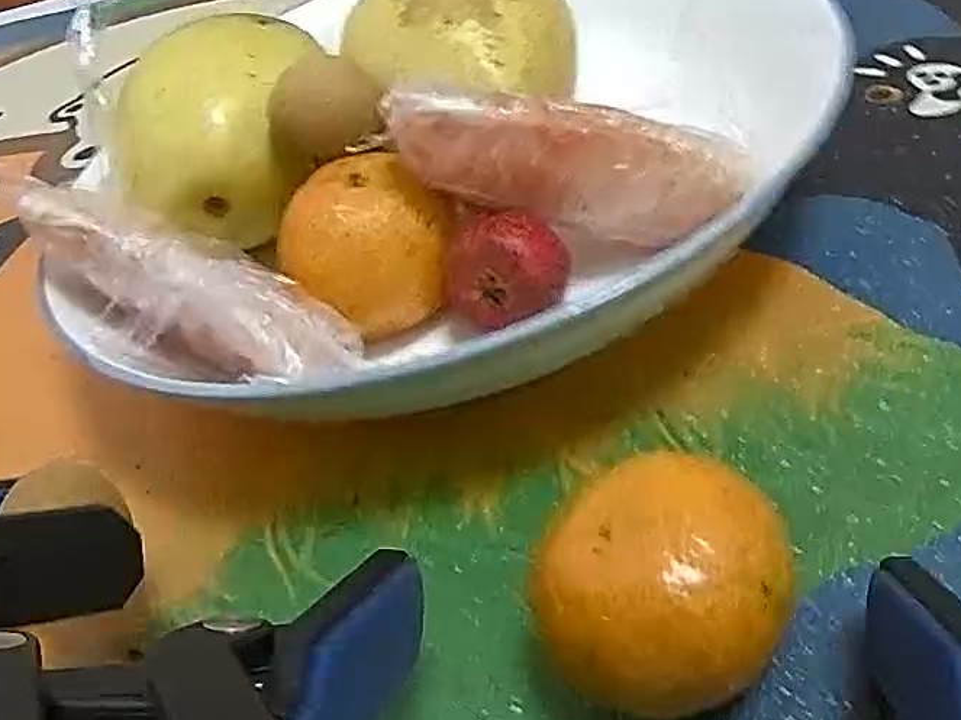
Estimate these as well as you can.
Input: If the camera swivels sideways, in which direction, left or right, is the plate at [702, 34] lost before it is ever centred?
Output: left
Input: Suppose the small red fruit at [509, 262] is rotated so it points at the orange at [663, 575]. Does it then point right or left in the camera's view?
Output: right
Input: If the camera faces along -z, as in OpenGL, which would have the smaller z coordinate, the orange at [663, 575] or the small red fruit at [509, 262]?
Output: the small red fruit
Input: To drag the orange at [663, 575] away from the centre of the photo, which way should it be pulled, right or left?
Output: right
